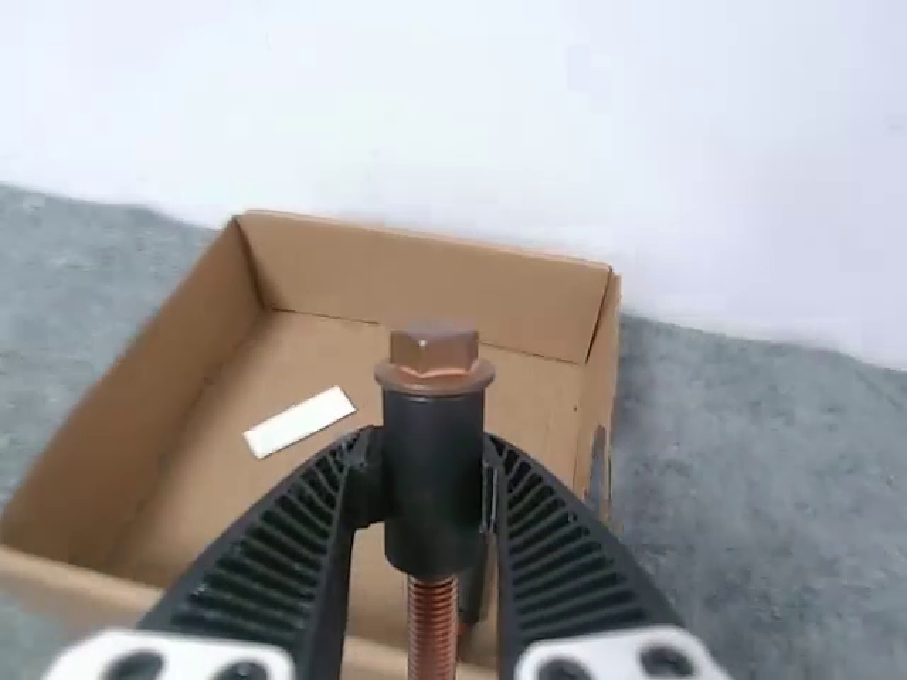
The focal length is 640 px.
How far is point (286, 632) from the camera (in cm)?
8.0
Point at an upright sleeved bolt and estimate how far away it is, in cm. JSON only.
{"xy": [432, 411], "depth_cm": 10.8}
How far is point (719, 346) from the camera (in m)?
0.364
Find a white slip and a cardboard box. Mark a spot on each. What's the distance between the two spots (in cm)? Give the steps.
White slip: pixel (299, 420), depth ≈ 30.8 cm
Cardboard box: pixel (427, 276), depth ≈ 31.5 cm
Gap in the image plane ≈ 9.3 cm
Depth gap = 31.5 − 30.8 = 0.7 cm
Distance = √(gap in the image plane² + depth gap²) = √(9.3² + 0.7²) = 9.3 cm
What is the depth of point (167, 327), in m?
0.279
